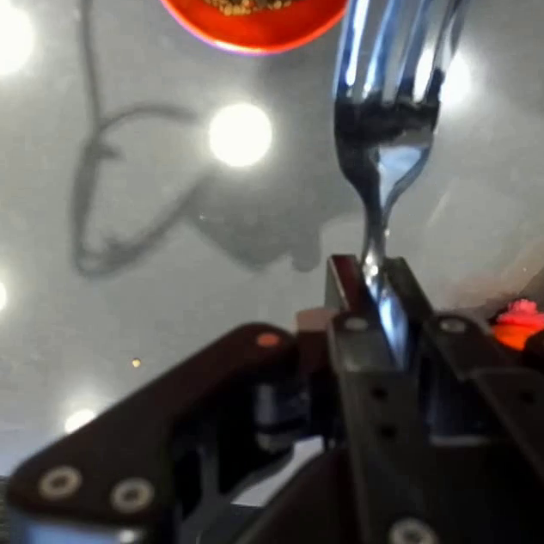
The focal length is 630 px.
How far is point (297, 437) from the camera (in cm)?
12.5
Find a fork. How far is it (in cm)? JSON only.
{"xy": [385, 115], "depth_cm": 15.1}
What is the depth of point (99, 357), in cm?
50.9
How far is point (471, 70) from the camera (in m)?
0.470
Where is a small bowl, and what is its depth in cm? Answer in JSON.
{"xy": [271, 31], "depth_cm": 39.1}
